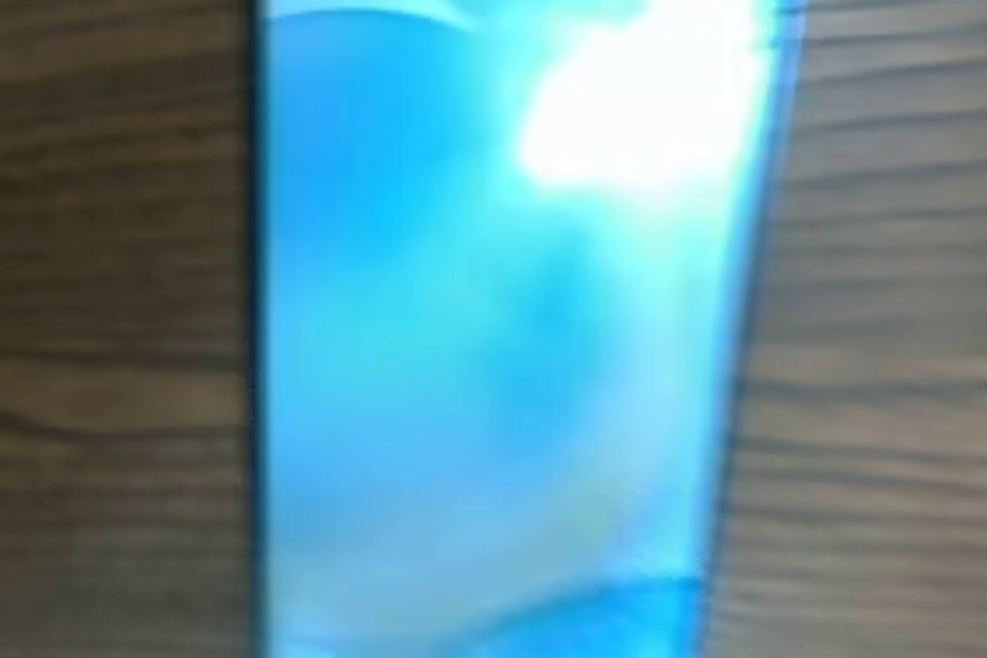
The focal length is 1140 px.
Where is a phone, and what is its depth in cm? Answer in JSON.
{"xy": [530, 50], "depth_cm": 16.1}
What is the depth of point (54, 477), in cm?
18.9
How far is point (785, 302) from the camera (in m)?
0.185
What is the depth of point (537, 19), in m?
0.160
